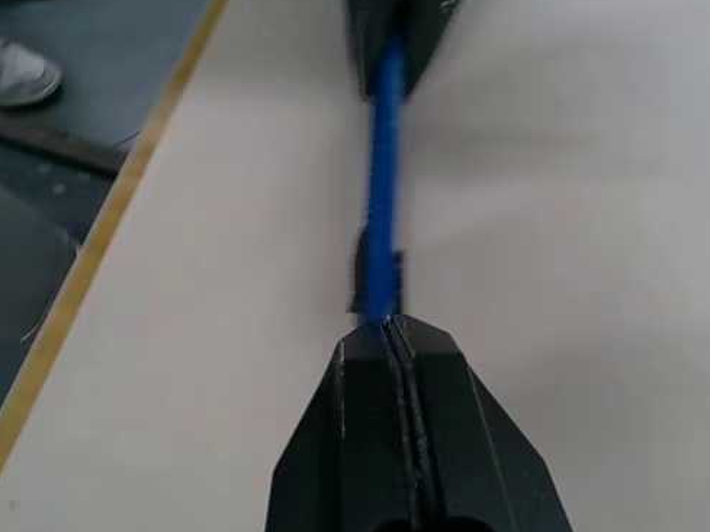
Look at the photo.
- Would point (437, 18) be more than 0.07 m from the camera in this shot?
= yes
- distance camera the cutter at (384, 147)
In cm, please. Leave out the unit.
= 14.0
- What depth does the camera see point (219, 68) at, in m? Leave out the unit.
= 0.165
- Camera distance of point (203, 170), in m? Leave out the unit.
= 0.153
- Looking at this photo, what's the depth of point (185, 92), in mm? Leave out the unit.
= 162
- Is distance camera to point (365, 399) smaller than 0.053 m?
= no
